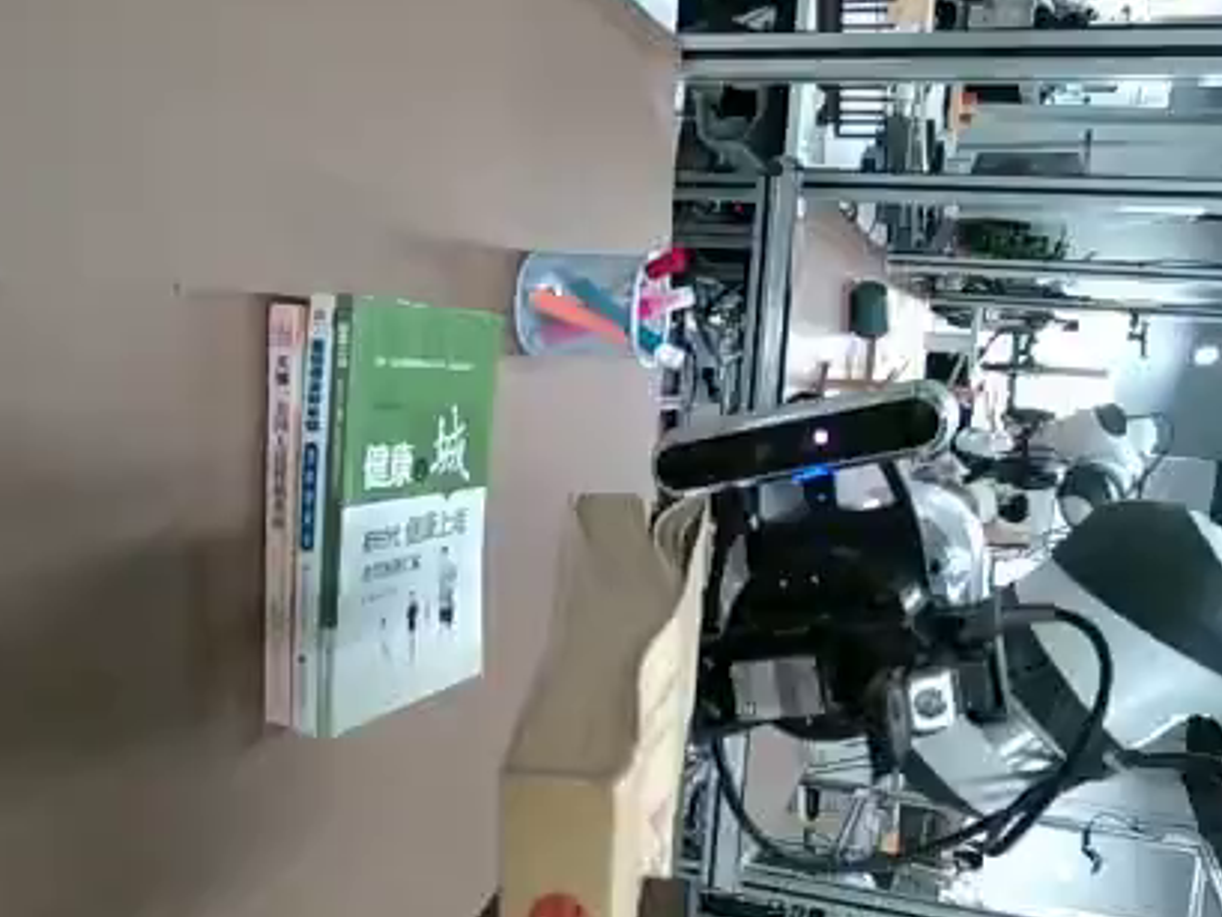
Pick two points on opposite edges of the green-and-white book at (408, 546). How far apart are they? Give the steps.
Real span ~ 23.5 cm
Endpoints: (401, 707), (419, 307)
Apparent span = sqrt((419 - 401)**2 + (707 - 307)**2) = 400 px
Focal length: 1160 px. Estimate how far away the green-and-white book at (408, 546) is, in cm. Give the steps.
Distance from the camera = focal length * real span / apparent span = 1160 * 23.5 / 400 = 68.2 cm
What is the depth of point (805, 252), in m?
1.917
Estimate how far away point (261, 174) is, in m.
0.583
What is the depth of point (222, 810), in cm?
61.0
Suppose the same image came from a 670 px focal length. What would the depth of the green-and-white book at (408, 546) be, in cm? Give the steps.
Distance from the camera = focal length * real span / apparent span = 670 * 23.5 / 400 = 39.4 cm
